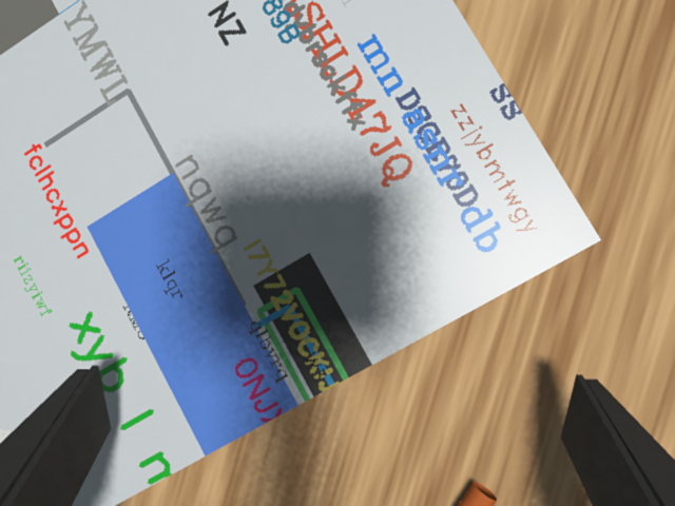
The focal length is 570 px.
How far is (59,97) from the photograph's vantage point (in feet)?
0.44

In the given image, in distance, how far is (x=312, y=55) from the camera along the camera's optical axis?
0.13 m

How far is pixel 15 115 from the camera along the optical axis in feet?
0.45

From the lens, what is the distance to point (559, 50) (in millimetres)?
139

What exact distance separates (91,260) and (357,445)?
7.9 centimetres

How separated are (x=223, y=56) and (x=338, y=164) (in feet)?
0.12

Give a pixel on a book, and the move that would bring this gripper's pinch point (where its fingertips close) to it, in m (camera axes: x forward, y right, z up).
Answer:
(249, 207), offset (0.007, -0.019, 0.041)

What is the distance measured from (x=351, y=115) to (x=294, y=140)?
14 millimetres

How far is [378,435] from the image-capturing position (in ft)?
0.47

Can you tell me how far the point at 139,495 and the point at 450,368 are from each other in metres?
0.09

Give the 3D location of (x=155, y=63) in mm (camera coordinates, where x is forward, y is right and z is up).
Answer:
(131, -42, 44)

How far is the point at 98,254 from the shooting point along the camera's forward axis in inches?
5.21

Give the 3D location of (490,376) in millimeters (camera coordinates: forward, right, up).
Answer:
(139, 37, -30)

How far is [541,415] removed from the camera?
13.7 cm

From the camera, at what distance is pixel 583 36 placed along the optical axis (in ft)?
0.45
